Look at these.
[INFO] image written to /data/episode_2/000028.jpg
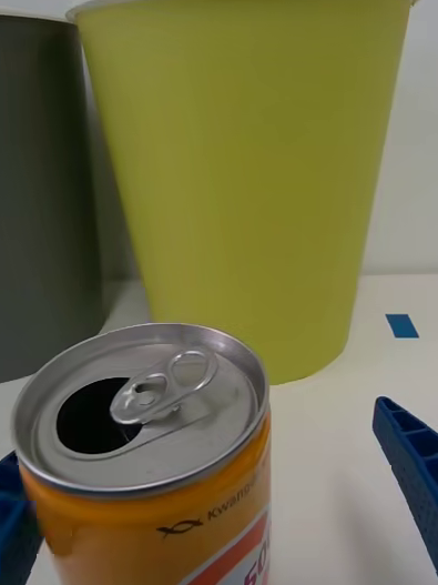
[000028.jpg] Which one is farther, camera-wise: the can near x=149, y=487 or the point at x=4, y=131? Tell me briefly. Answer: The point at x=4, y=131, I'd say.
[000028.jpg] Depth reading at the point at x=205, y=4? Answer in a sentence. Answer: It's about 183 mm away.
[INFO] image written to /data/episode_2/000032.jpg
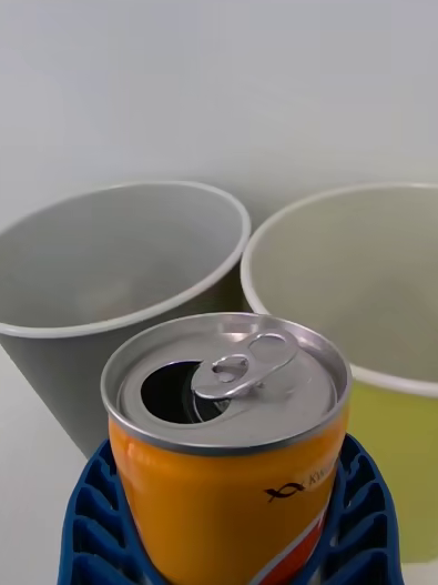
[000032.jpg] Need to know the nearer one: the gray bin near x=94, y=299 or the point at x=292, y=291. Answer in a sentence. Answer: The point at x=292, y=291 is closer to the camera.
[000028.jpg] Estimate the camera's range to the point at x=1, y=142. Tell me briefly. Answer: Maybe 253 mm.
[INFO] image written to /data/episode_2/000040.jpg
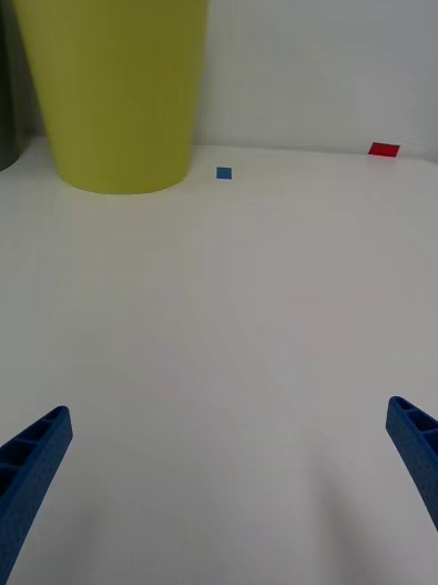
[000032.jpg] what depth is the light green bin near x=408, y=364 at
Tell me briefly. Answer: Around 383 mm.
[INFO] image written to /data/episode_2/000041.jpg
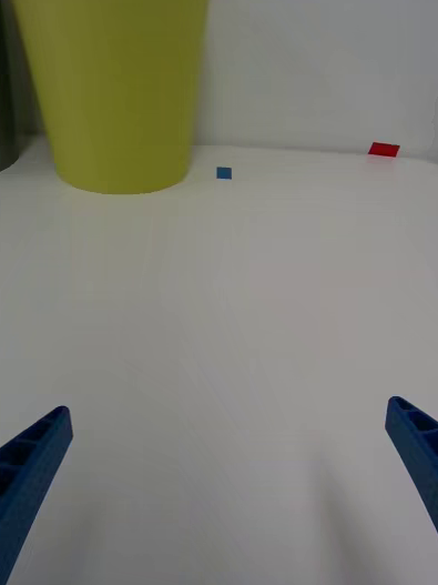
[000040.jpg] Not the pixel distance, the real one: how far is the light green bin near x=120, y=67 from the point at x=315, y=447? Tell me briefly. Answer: approx 357 mm
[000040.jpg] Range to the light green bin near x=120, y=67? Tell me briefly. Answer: 392 mm, roughly.
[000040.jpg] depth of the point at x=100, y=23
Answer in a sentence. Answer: It's 366 mm away.
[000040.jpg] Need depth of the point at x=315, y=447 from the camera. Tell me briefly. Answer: Looks like 236 mm.
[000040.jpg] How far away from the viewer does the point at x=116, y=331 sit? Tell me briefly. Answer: Estimated at 300 mm.
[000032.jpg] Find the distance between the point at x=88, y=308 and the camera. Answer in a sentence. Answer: It's roughly 399 mm from the lens.
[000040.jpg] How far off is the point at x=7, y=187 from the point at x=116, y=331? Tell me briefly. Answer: Roughly 271 mm.
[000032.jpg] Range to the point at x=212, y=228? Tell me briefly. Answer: 360 mm or so.
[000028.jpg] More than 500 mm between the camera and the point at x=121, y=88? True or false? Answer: false
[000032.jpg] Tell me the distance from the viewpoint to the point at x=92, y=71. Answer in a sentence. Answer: The point at x=92, y=71 sits about 372 mm away.
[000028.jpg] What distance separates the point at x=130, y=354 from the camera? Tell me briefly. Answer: 108 mm.
